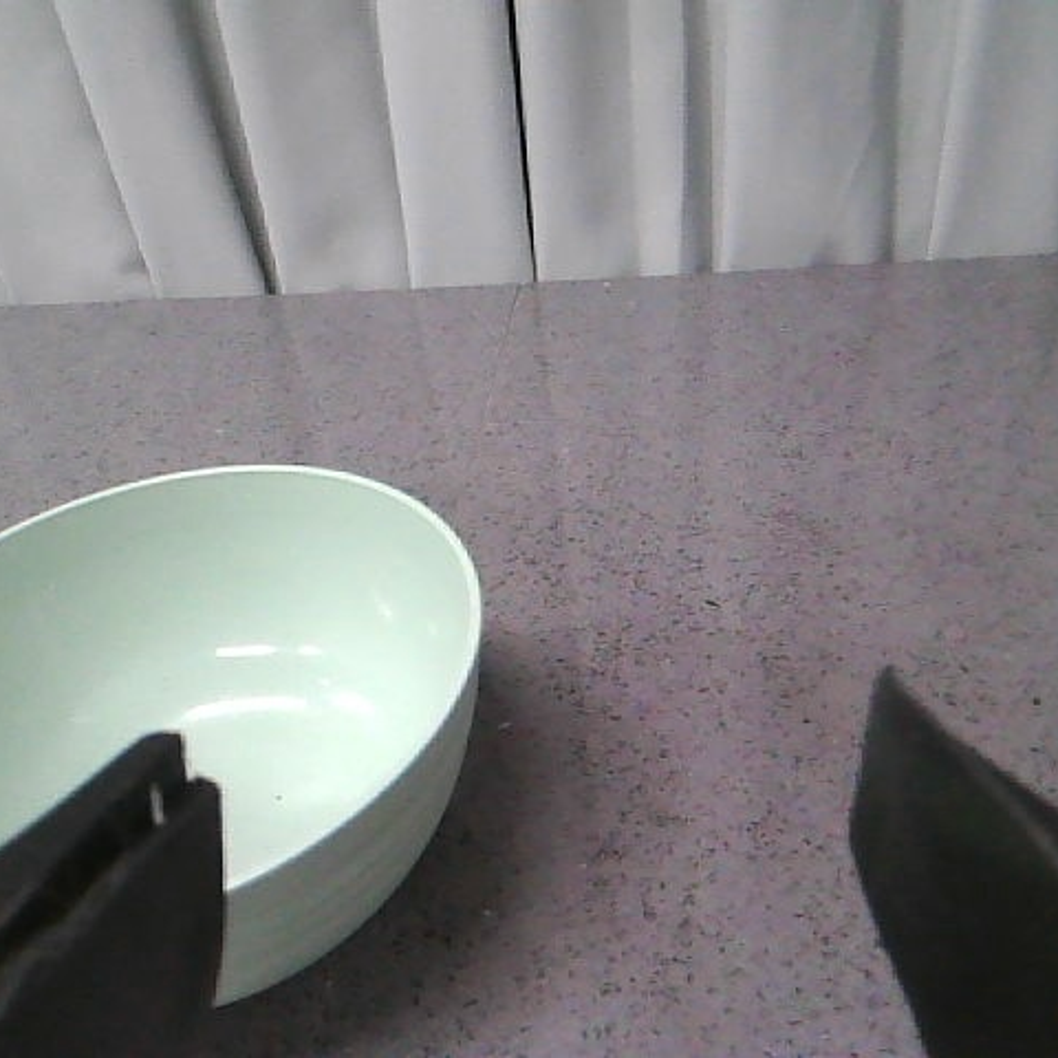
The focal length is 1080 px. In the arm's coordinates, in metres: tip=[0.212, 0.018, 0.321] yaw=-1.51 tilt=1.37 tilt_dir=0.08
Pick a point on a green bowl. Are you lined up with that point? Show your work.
Green bowl: at (144, 686)
Going straight down, the gripper lands: below the image
Gap right in the image ≈ -0.166 m
Gap up in the image ≈ 0.231 m
Image right, in the arm's axes = (cos(yaw), sin(yaw)) = (cos(-1.51), sin(-1.51)) = (0.061, -0.998)
Image up, in the arm's axes = (-sin(yaw), cos(yaw)) = (0.998, 0.061)
Move = gap right × image right + gap up × image up = -0.166 × (0.061, -0.998) + 0.231 × (0.998, 0.061) = (0.220, 0.180) m
New position = tip + move = (0.212, 0.018) + (0.220, 0.180) = (0.432, 0.198) m
Distance to move = √(0.220² + 0.180²) = 0.284 m
Lined up (within 0.02 m)? 0.284 ≥ 0.02, so no
